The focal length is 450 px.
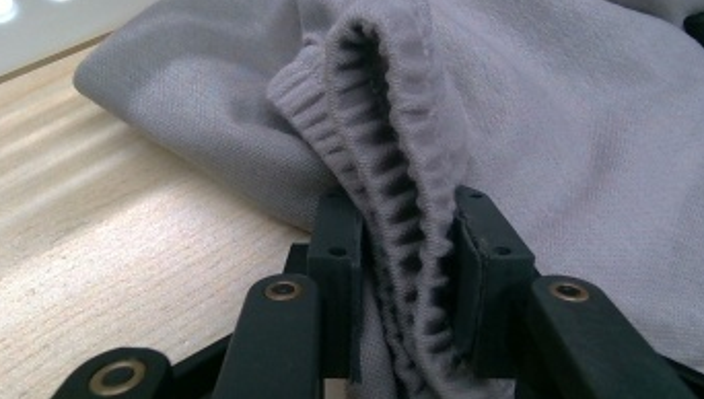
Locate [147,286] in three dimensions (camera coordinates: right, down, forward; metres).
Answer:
(-0.048, 0.020, 0.105)

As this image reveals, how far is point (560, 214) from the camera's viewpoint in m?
0.11

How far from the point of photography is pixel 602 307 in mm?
66

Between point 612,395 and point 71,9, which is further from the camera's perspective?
point 71,9

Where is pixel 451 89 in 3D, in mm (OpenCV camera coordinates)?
(25, -28, 113)

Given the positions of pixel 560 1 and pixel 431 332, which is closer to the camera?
pixel 431 332

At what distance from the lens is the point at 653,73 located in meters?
0.14

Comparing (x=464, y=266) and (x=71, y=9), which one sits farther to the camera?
(x=71, y=9)

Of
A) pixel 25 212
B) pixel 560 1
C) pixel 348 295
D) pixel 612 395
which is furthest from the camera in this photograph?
pixel 560 1

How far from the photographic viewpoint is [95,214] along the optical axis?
112mm

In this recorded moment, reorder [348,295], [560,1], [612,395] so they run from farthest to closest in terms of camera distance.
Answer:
[560,1] > [348,295] > [612,395]

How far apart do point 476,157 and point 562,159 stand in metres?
0.03

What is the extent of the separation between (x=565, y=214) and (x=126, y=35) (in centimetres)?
11.2

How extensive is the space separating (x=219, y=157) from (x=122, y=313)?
1.68 inches

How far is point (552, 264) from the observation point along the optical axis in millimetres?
99

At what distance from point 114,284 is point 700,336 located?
131 mm

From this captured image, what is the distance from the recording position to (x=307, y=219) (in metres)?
0.10

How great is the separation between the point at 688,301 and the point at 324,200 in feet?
0.28

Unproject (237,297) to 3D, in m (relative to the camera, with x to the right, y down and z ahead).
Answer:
(-0.027, 0.023, 0.106)

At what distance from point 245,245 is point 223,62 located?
1.76 inches

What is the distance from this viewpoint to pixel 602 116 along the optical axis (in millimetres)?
130

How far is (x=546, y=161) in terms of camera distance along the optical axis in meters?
0.12

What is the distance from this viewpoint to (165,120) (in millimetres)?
98
